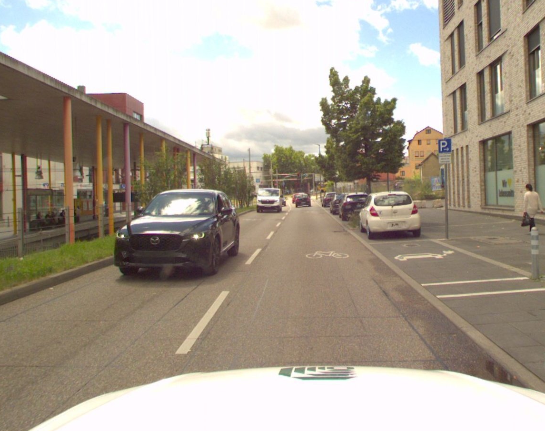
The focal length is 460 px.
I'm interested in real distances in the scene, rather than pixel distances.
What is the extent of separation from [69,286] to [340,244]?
7.82m

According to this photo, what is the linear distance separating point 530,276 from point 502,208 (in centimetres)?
1375

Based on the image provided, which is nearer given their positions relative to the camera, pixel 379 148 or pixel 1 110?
pixel 379 148

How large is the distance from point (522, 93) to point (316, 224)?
34.4 feet

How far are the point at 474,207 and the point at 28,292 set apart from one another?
21.4m

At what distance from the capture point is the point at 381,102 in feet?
65.7

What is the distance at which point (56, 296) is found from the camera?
24.5 ft

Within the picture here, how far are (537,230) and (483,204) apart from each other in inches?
643

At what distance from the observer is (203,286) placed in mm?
7969

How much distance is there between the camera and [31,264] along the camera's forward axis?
9.11 meters

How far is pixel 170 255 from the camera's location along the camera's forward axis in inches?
342

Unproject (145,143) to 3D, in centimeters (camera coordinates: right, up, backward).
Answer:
(-850, 492, -3216)

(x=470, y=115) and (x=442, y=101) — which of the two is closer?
(x=470, y=115)

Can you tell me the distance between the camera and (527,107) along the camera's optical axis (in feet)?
54.3

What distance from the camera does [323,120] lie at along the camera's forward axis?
2004 centimetres

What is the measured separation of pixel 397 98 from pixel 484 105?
21.8ft

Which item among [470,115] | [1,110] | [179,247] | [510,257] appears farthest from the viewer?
[470,115]

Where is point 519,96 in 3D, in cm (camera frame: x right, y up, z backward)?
(985, 464, -1735)

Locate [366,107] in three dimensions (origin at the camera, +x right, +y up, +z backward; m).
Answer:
(3.97, 4.42, -18.72)

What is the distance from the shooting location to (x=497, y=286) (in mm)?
6823

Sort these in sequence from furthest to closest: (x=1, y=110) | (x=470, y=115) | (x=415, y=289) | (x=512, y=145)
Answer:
(x=470, y=115), (x=1, y=110), (x=512, y=145), (x=415, y=289)

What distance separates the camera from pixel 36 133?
90.2 ft

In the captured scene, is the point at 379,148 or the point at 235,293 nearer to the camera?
the point at 235,293
